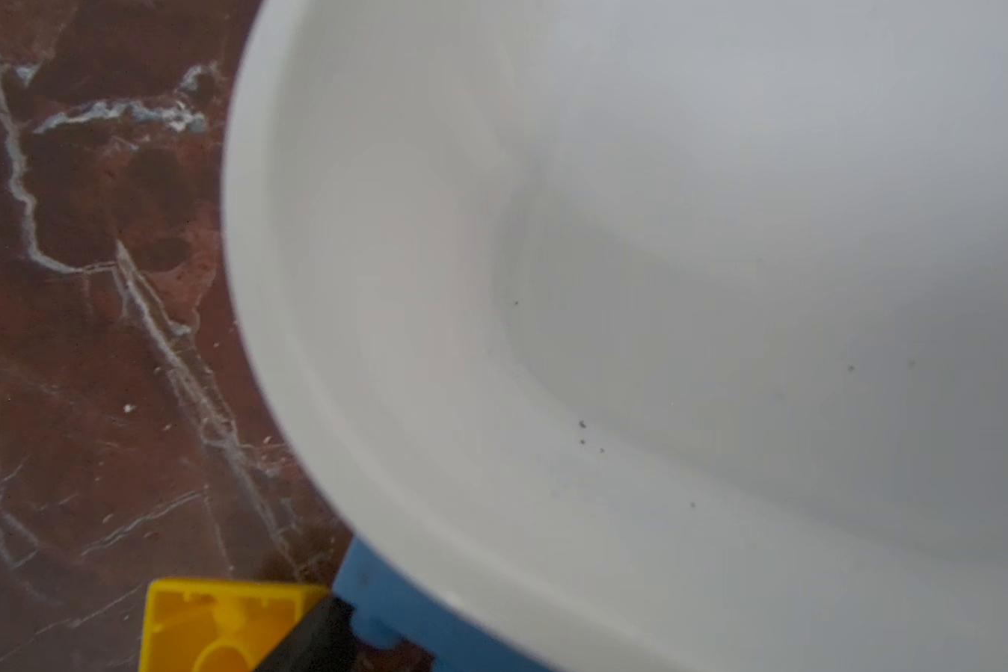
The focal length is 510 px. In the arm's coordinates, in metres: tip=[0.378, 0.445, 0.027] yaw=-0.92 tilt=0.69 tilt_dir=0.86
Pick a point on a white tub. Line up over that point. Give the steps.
White tub: pixel (745, 208)
Spot straight below the gripper: (533, 600)
Offset right in the picture ≈ 0.049 m
Offset up in the picture ≈ 0.077 m
Picture right, in the arm's axes = (cos(yaw), sin(yaw)) = (cos(-0.92), sin(-0.92)) = (0.606, -0.796)
Picture up, in the arm's axes = (-sin(yaw), cos(yaw)) = (0.796, 0.606)
Move = offset right * picture right + offset up * picture up = 0.049 * (0.606, -0.796) + 0.077 * (0.796, 0.606) = (0.091, 0.008) m
Goal = tip + move = (0.378, 0.445) + (0.091, 0.008) = (0.469, 0.453) m
Length of the move = sqrt(0.091^2 + 0.008^2) = 0.091 m
Lined up before the move (within 0.02 m)? 0.091 >= 0.02, so no
